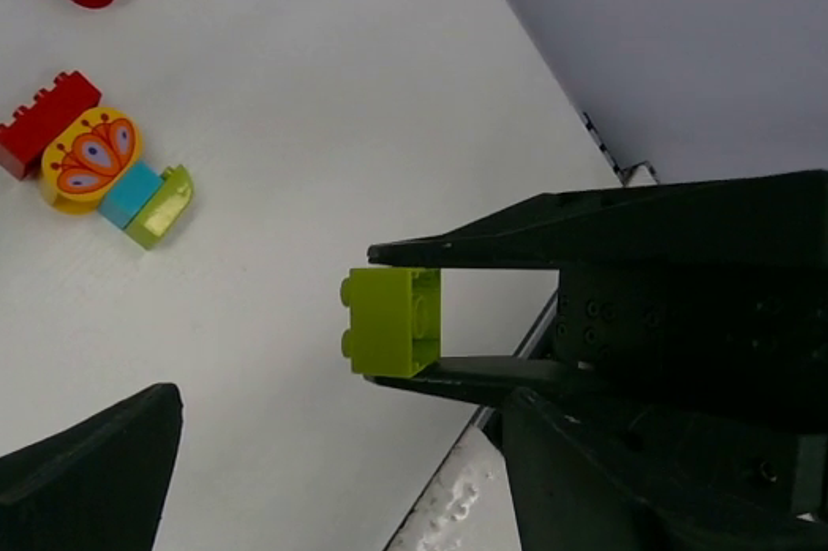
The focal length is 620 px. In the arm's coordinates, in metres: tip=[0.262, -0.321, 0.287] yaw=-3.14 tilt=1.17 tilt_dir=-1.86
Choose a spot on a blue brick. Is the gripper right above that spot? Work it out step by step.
Blue brick: pixel (133, 191)
Spot straight below the gripper: (105, 427)
Offset right in the picture: about -0.003 m
Offset up in the picture: about 0.134 m
Picture right, in the arm's axes = (cos(yaw), sin(yaw)) = (cos(-3.14), sin(-3.14)) = (-1.000, -0.002)
Picture up, in the arm's axes = (-sin(yaw), cos(yaw)) = (0.002, -1.000)
Move = offset right * picture right + offset up * picture up = -0.003 * (-1.000, -0.002) + 0.134 * (0.002, -1.000) = (0.003, -0.134) m
Goal = tip + move = (0.262, -0.321) + (0.003, -0.134) = (0.265, -0.455) m
Length of the move = sqrt(0.003^2 + (-0.134)^2) = 0.134 m
Lined up (within 0.02 m)? 0.134 >= 0.02, so no
